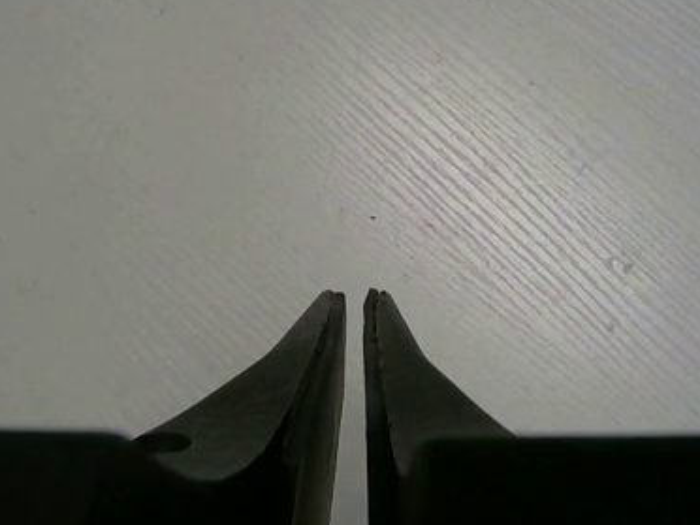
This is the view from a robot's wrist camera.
Query: How far does the camera sit from the surface at (574, 23) (inches)?
Result: It's about 11.0 inches away.
Query: I'm wondering how far the surface at (588, 172) is from the surface at (260, 159). Answer in inches.
Result: It's about 5.0 inches.
Query: Estimate how far the surface at (414, 128) lies from the surface at (670, 155) in the physical scene. Answer in inches.
Result: That's roughly 3.8 inches.
Query: From the camera's point of view, is the surface at (670, 155) more than 20 inches away? Reply YES or NO.
Result: NO
Query: Give me the depth of the surface at (499, 72). Answer in inches.
Result: About 11.1 inches.
Query: How far is the surface at (414, 128) from where the picture was taken (inches)?
Result: Depth: 11.2 inches.
